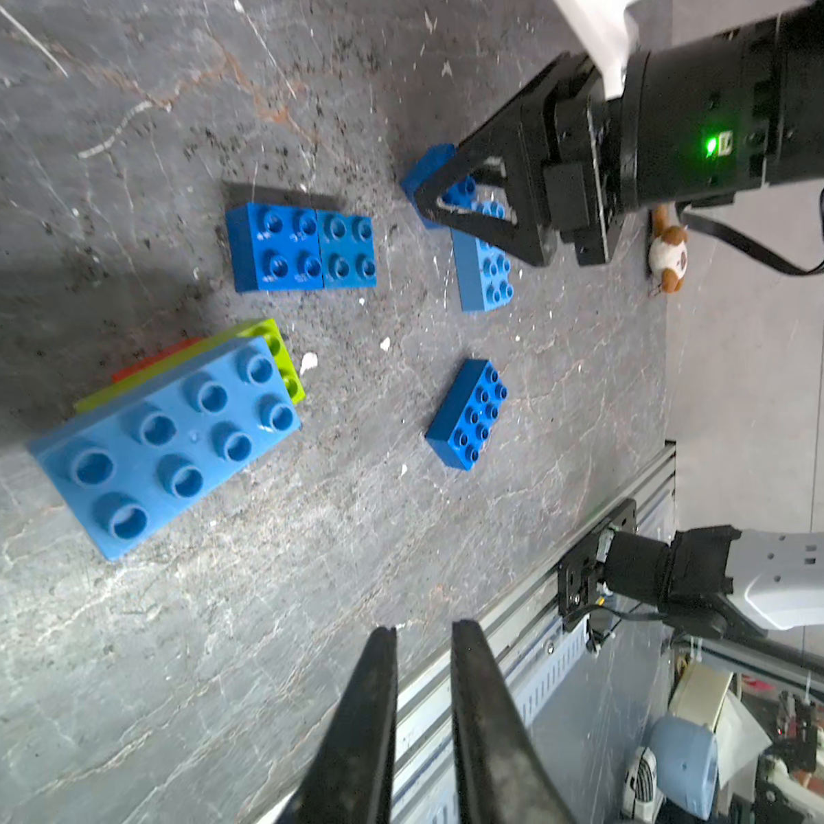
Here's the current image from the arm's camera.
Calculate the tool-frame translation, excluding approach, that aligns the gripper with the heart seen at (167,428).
6.9 cm to the left, then 2.4 cm up

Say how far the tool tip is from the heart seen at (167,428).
8.6 cm

